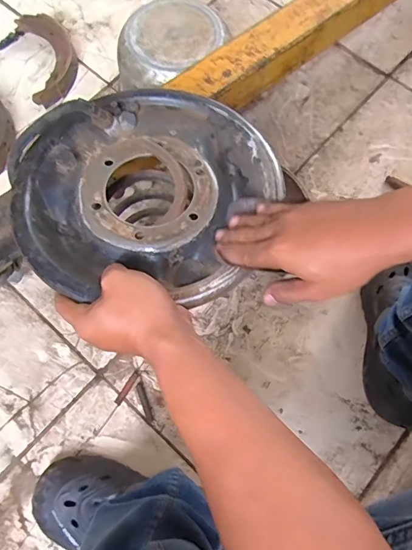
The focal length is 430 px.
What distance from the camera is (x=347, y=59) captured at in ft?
2.911

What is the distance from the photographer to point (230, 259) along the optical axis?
38.6 centimetres

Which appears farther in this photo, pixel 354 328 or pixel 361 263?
pixel 354 328

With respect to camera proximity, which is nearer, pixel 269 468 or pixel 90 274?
pixel 269 468

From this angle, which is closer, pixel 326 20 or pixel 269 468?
pixel 269 468

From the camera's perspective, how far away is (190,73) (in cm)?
65.5

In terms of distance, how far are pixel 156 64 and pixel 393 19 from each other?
55.5 centimetres

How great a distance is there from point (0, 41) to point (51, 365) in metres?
0.665

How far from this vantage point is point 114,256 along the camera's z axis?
41.7 cm

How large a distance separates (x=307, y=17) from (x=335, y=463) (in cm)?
69.6

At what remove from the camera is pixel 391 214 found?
0.297 meters

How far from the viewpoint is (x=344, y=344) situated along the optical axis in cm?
69.9

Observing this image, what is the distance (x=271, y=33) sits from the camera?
2.236 feet

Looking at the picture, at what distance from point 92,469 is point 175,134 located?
0.455 meters

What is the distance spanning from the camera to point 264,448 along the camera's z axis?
0.878 ft

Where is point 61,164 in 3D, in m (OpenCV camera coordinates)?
(-0.150, -0.114, 0.442)

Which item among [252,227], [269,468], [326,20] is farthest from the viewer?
[326,20]

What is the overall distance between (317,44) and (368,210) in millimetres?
553

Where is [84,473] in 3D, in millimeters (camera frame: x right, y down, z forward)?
(-165, 268, 580)

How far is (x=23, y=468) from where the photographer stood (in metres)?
0.630

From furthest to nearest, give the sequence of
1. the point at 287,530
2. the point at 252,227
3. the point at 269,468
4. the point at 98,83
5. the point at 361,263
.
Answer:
the point at 98,83 → the point at 252,227 → the point at 361,263 → the point at 269,468 → the point at 287,530

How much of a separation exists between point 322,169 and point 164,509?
0.624 metres

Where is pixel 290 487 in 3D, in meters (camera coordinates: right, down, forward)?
(0.049, 0.123, 0.248)
